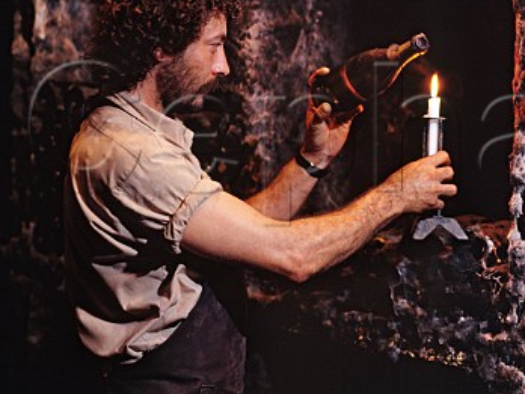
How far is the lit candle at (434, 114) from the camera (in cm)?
194.7
